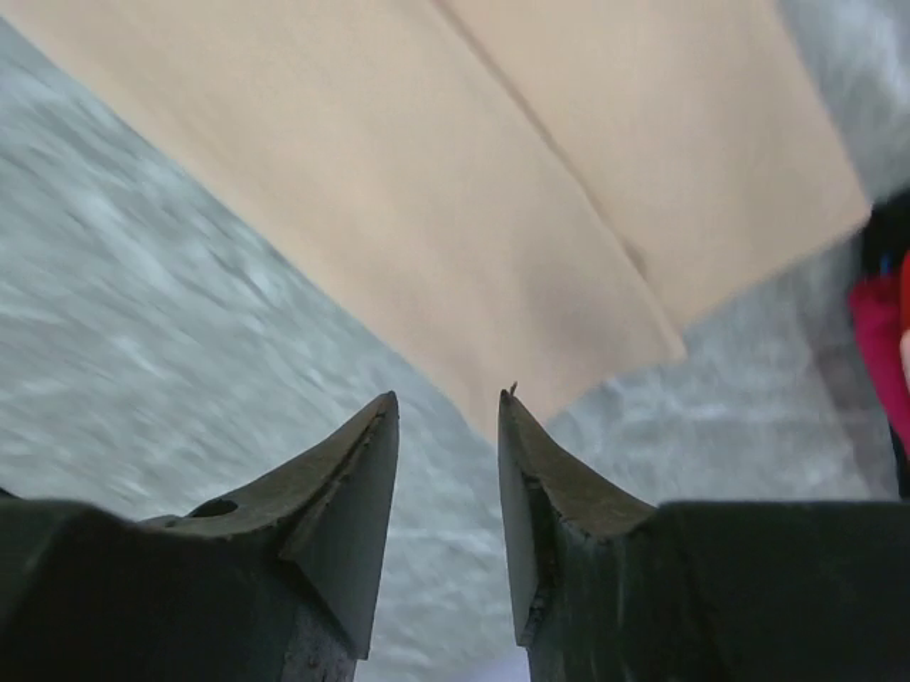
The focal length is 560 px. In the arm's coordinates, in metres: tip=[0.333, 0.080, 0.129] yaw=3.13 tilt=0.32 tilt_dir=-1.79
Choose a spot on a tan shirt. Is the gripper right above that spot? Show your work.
Tan shirt: at (468, 185)
Going straight down, the gripper lands at: (438, 238)
Gap right in the image ≈ 0.014 m
Gap up in the image ≈ 0.024 m
Image right, in the arm's axes = (cos(yaw), sin(yaw)) = (cos(3.13), sin(3.13)) = (-1.000, 0.012)
Image up, in the arm's axes = (-sin(yaw), cos(yaw)) = (-0.012, -1.000)
Move = gap right * image right + gap up * image up = 0.014 * (-1.000, 0.012) + 0.024 * (-0.012, -1.000) = (-0.014, -0.024) m
Target = tip + move = (0.333, 0.080) + (-0.014, -0.024) = (0.319, 0.056) m
Length of the move = sqrt((-0.014)^2 + (-0.024)^2) = 0.028 m
Lined up (within 0.02 m)? 0.028 >= 0.02, so no
